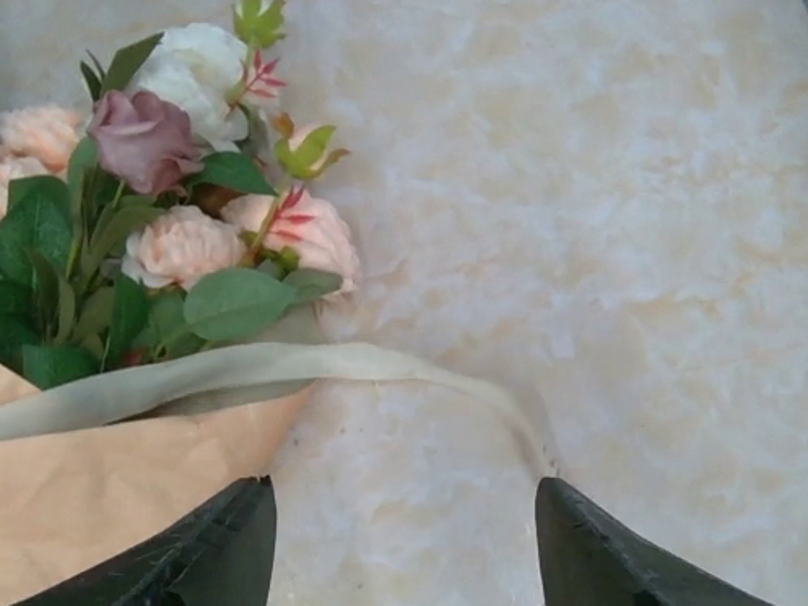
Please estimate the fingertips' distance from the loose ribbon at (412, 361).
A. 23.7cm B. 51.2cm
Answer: A
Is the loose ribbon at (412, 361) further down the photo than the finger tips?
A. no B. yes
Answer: A
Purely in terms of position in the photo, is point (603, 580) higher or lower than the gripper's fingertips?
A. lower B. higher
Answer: A
